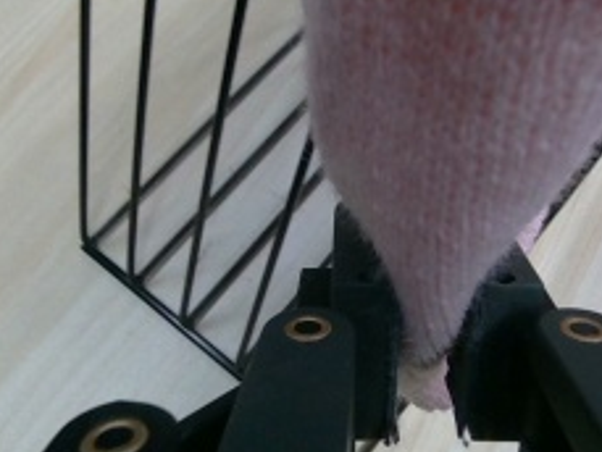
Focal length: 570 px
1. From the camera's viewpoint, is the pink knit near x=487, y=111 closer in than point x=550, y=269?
Yes
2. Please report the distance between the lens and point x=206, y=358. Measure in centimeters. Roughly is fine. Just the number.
26
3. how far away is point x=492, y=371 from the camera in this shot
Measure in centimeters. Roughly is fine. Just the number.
8
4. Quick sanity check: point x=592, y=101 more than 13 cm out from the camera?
No
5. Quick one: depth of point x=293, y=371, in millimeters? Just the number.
66
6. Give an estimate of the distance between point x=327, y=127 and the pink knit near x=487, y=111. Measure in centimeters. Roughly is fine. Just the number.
2
